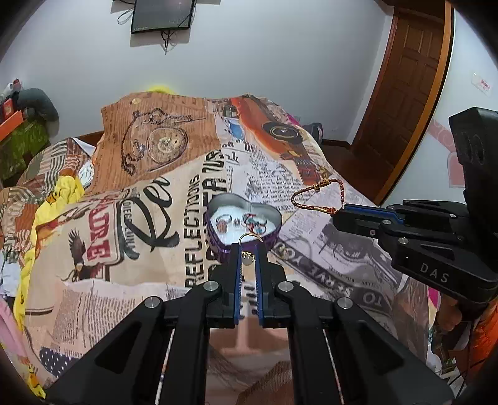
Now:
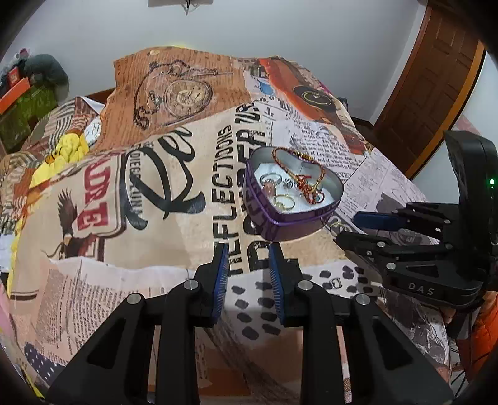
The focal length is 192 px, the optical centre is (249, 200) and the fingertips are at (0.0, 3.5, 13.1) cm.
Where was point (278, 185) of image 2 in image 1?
[229, 223]
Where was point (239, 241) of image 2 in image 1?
[202, 265]
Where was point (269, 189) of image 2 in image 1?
[220, 227]
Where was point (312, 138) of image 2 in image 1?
[267, 178]
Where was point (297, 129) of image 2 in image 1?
[254, 171]
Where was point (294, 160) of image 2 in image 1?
[244, 202]
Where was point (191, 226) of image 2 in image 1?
[170, 256]
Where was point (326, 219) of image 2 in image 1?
[271, 245]
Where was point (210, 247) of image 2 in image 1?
[183, 270]
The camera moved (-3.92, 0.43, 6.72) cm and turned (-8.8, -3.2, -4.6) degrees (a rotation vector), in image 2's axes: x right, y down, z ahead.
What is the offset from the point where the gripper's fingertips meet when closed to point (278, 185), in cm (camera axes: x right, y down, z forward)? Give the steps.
In image 1: (229, 223)
Lens distortion: small
Corrected for the turn = (229, 223) rotated by (8.8, 3.2, 4.6) degrees = (239, 192)
Disparity in x = 239 - 278 = -39 px
Pixels from centre = 239 - 249 = -10 px
Depth = (focal length × move right - pixels from centre × move ahead) / disparity = (192 × (-3.92) - (-10) × 6.72) / (-39) = (-752.64 - (-67.2)) / (-39) = -685.44 / (-39) = 17.6 cm
Right of the camera = (x - centre x) × depth / focal length = (278 - 249) × 17.6 / 192 = 2.7 cm
Down from the camera = (y - centre y) × depth / focal length = (185 - 200) × 17.6 / 192 = -1.4 cm
Offset = (right, down, depth) - fingertips = (2.7, -1.4, 17.6) - (0.0, 3.5, 13.1) = (2.7, -4.9, 4.5) cm
Between the fingers? no
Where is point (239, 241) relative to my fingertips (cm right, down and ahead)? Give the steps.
In image 1: (202, 265)
Lens distortion: too large to triangulate
Depth by eye ≈ 16.2 cm
Right of the camera = (x - centre x) × depth / focal length = (239 - 249) × 16.2 / 192 = -0.8 cm
Down from the camera = (y - centre y) × depth / focal length = (241 - 200) × 16.2 / 192 = 3.5 cm
Offset = (right, down, depth) - fingertips = (-0.8, 3.5, 16.2) - (0.0, 3.5, 13.1) = (-0.8, 0.0, 3.1) cm
Between the fingers? no
